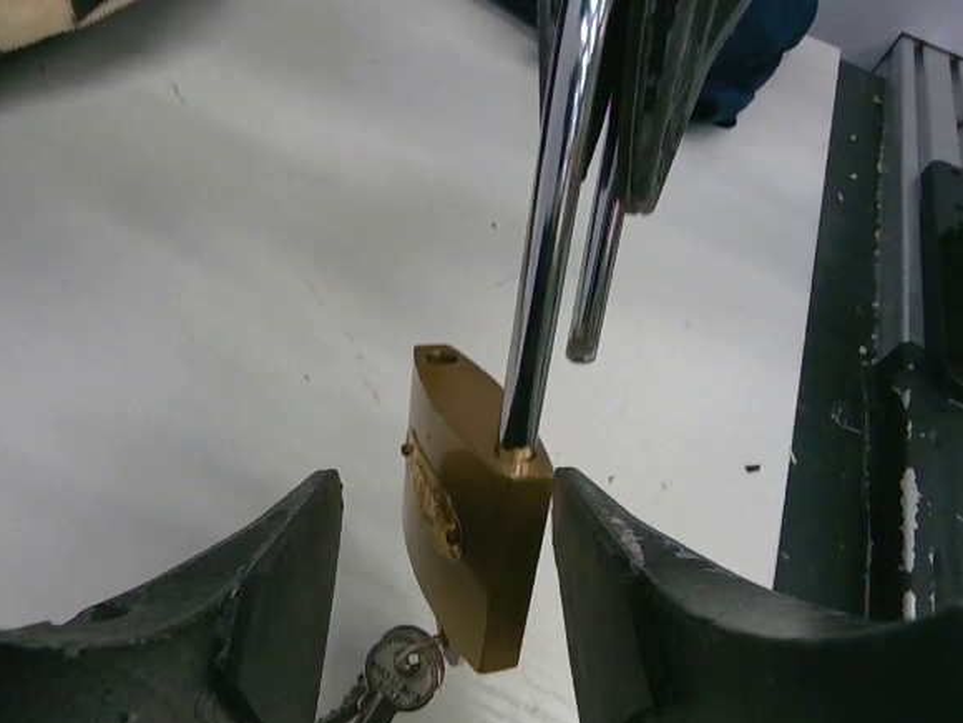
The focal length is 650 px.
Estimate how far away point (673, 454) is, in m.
0.24
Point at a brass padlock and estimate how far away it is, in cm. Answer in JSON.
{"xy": [477, 497], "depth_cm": 11.2}
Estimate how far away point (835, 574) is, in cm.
24.1
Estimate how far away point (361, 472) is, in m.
0.21
